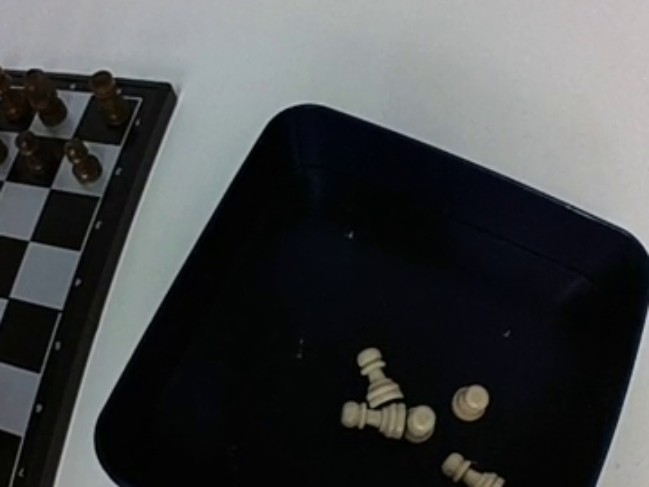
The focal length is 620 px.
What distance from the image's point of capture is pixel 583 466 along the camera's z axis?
21.9 cm

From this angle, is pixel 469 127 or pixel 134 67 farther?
pixel 134 67

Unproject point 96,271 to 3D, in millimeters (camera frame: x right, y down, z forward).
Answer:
(-113, 13, 292)

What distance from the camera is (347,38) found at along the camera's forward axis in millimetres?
367

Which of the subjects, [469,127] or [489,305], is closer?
[489,305]

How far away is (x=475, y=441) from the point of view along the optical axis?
0.266 meters

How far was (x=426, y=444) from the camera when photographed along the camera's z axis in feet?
0.872

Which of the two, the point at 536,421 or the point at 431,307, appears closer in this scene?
the point at 536,421

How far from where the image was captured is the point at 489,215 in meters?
0.282

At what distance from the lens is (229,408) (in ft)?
0.904

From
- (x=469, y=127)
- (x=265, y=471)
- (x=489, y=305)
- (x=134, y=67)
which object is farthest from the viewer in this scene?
(x=134, y=67)

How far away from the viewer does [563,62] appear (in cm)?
35.9

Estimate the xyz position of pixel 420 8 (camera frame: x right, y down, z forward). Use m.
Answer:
(0.062, -0.152, 0.378)

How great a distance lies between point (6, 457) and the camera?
9.98 inches

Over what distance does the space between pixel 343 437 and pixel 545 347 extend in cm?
10.6

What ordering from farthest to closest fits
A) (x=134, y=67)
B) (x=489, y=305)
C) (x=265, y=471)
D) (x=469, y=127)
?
(x=134, y=67) → (x=469, y=127) → (x=489, y=305) → (x=265, y=471)

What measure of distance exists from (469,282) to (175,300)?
141 mm

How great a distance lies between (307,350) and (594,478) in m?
0.141

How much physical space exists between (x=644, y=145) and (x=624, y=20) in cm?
10.6

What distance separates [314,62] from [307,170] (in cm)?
8.6

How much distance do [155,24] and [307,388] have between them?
254 mm

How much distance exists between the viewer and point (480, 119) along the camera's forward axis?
0.340 meters

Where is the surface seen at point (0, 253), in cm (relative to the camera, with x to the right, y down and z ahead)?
(-17.0, 0.4, 29.6)
